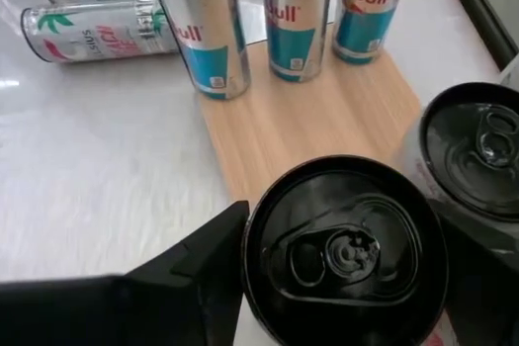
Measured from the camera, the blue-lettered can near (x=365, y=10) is 0.263 meters away.
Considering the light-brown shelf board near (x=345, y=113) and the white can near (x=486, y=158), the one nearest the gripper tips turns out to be the white can.
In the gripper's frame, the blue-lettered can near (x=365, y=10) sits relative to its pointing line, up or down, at 0.084 meters up.
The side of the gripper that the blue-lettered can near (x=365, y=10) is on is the right.
